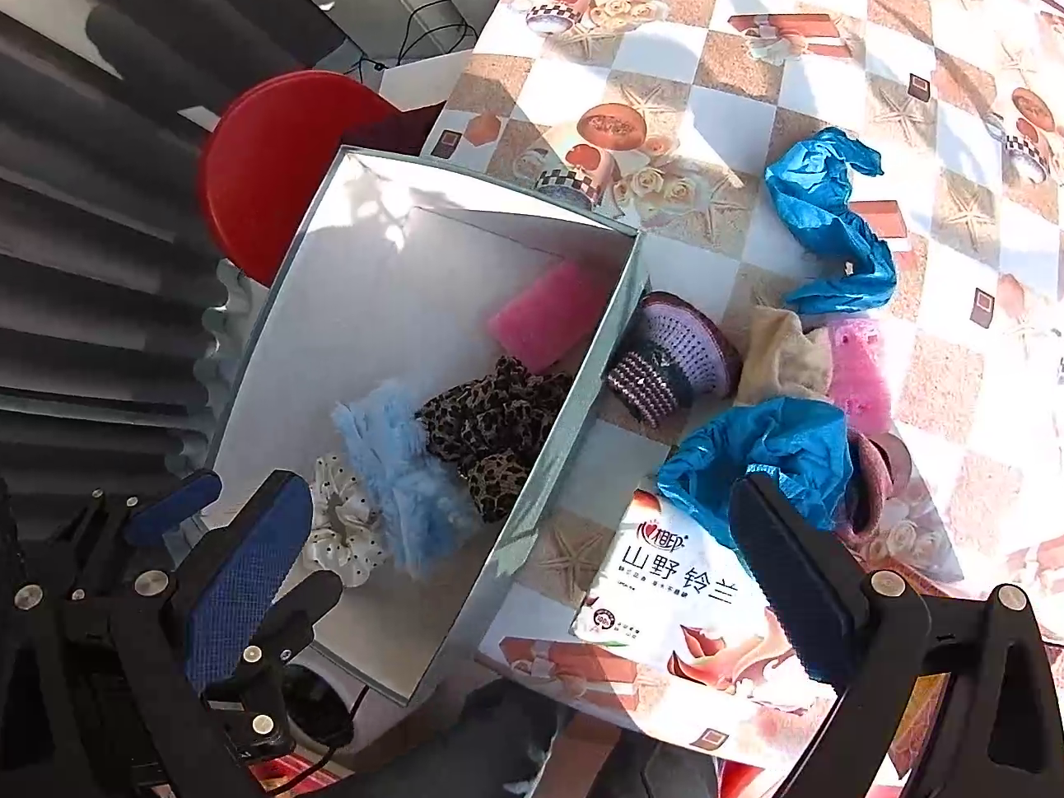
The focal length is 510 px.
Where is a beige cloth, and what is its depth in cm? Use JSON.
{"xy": [791, 362], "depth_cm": 23.9}
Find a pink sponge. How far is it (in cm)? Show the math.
Position in the image: (562, 306)
Endpoints: (508, 352), (597, 275)
Size in the image = √((597 - 508)² + (352 - 275)²) = 118 px
Physical size ≈ 7.4 cm
Depth = focal length · physical size / size in the image = 510 · 7.4 / 118 = 32.0 cm
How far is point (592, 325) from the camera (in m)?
0.310
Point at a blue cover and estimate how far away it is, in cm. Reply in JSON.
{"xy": [809, 180], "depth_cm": 27.2}
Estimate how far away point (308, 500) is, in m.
0.105
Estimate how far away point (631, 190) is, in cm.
33.7
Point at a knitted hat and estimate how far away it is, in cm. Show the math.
Position in the image: (676, 358)
Endpoints: (626, 406), (711, 321)
Size in the image = √((711 - 626)² + (406 - 321)²) = 120 px
Physical size ≈ 6.5 cm
Depth = focal length · physical size / size in the image = 510 · 6.5 / 120 = 27.6 cm
